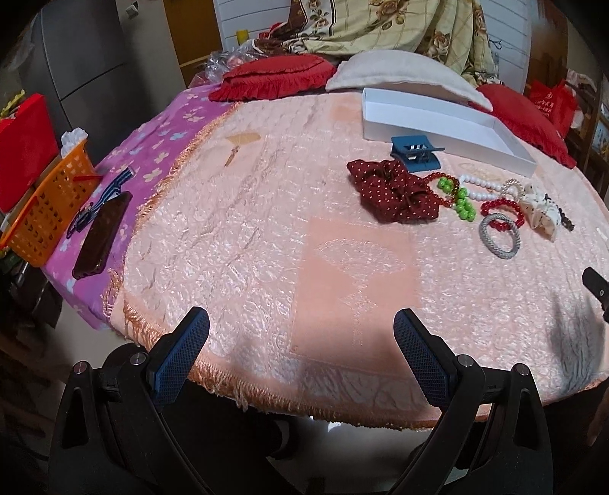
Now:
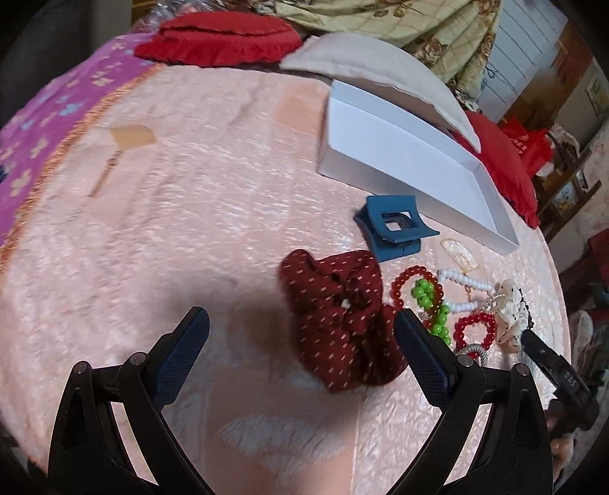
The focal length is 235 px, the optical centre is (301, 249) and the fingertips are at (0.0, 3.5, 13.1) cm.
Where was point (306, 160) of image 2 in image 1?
[356, 134]
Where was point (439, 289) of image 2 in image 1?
[455, 181]
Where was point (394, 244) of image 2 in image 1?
[416, 160]
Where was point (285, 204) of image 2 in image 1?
[347, 152]
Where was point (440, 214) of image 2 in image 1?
[456, 149]
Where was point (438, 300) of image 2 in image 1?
[456, 185]
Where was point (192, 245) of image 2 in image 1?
[298, 170]
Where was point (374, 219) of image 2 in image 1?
[399, 148]
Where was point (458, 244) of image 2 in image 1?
[476, 166]
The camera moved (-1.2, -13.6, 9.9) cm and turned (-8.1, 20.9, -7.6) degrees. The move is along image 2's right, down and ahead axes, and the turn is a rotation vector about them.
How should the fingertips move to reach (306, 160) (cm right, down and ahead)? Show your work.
Same point in image 1: (356, 134)
Lens distortion: too large to triangulate
Depth by eye ~ 21.8 cm
Right of the camera ~ 0.5 cm
Down from the camera ~ -8.7 cm
From the fingertips = (right, down, depth) - fingertips = (0.5, -8.7, 21.8) - (0.0, 3.5, 13.1) = (0.5, -12.2, 8.7) cm
Would the fingertips close on that exact spot? no
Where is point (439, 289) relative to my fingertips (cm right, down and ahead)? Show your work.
Same point in image 1: (455, 181)
Lens distortion: too large to triangulate
Depth by eye ~ 17.8 cm
Right of the camera ~ 12.0 cm
Down from the camera ~ 3.6 cm
From the fingertips = (right, down, depth) - fingertips = (12.0, 3.6, 17.8) - (0.0, 3.5, 13.1) = (12.0, 0.1, 4.7) cm
Would the fingertips close on that exact spot? no
